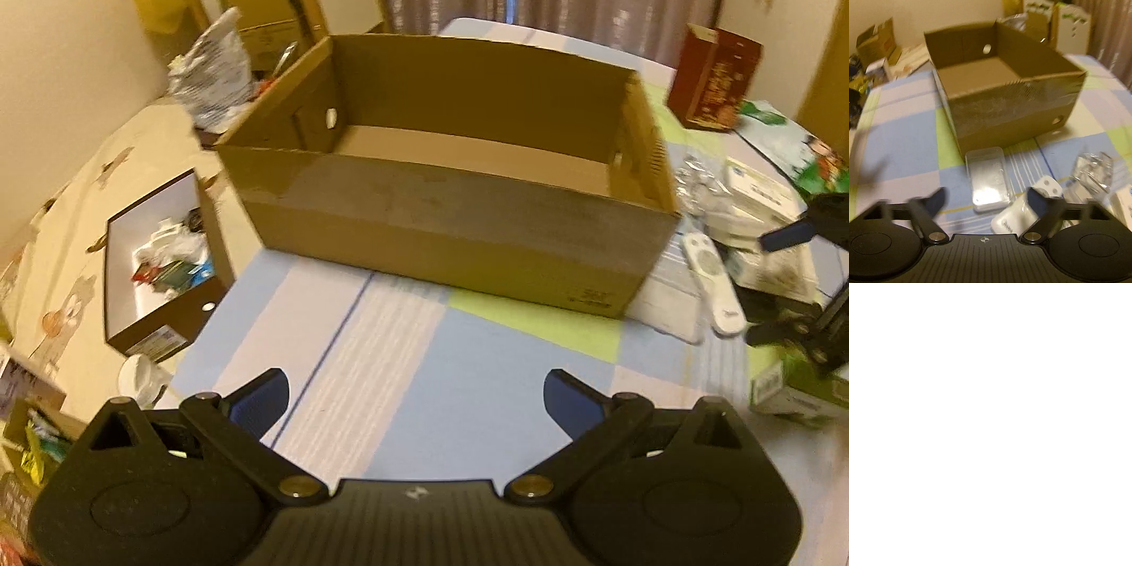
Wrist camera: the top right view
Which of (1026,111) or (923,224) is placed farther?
(1026,111)

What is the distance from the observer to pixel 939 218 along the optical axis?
190mm

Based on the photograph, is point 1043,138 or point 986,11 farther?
point 986,11

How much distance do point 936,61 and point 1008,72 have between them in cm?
20.3

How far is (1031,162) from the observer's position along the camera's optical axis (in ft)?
0.800

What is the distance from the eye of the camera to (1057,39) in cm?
89.0

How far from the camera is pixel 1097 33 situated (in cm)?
101.3

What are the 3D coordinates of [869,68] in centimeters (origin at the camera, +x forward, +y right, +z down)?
(76.2, -77.5, -49.6)

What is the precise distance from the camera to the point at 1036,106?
8.64 inches

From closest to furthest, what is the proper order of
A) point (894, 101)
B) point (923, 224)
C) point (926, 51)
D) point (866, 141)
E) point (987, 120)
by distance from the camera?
1. point (923, 224)
2. point (987, 120)
3. point (866, 141)
4. point (894, 101)
5. point (926, 51)

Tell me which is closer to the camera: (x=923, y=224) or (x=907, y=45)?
(x=923, y=224)

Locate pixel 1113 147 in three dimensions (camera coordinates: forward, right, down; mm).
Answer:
(260, 249, 8)

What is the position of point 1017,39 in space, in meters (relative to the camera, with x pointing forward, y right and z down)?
(0.337, 0.068, -0.249)

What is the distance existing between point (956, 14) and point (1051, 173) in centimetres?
165.3

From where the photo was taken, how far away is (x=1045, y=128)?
27.2 cm

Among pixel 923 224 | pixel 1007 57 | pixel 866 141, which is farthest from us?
pixel 1007 57

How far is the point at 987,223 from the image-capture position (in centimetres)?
18.9

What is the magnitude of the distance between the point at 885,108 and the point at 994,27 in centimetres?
36.9

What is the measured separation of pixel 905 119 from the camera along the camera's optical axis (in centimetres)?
29.8

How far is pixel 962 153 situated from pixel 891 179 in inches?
4.90

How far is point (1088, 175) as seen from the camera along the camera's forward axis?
223mm

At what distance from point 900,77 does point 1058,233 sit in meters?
1.206

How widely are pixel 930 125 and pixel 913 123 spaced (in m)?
0.039
